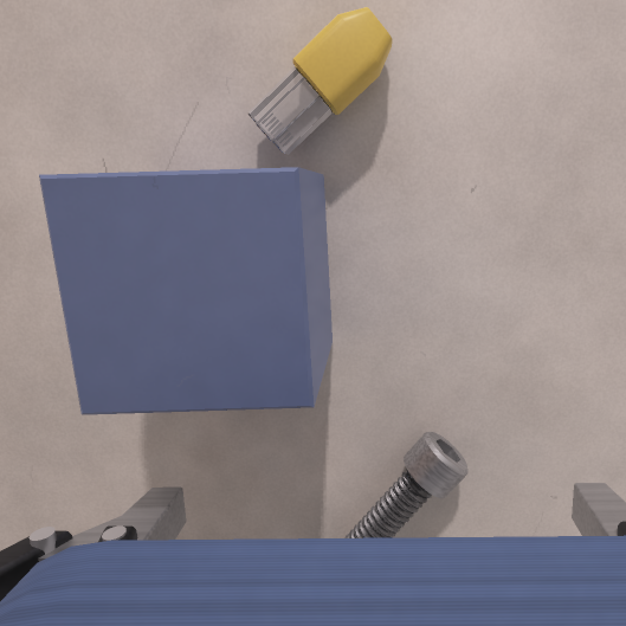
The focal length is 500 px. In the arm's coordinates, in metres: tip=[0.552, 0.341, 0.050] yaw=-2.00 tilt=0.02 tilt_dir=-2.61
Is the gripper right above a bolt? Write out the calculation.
Bolt: pixel (414, 486)
Where the gripper would land: (377, 463)
Gap right in the picture: about 0.010 m
Gap up in the picture: about 0.000 m
Picture right, in the arm's axes = (cos(yaw), sin(yaw)) = (cos(-2.00), sin(-2.00)) = (-0.416, -0.909)
Picture up, in the arm's axes = (-sin(yaw), cos(yaw)) = (0.909, -0.416)
Move = gap right * picture right + gap up * picture up = 0.010 * (-0.416, -0.909) + 0.000 * (0.909, -0.416) = (-0.004, -0.009) m
New position = tip + move = (0.552, 0.341) + (-0.004, -0.009) = (0.548, 0.332) m
Distance to move = sqrt((-0.004)^2 + (-0.009)^2) = 0.010 m
Lined up (within 0.02 m)? 0.010 < 0.02, so yes
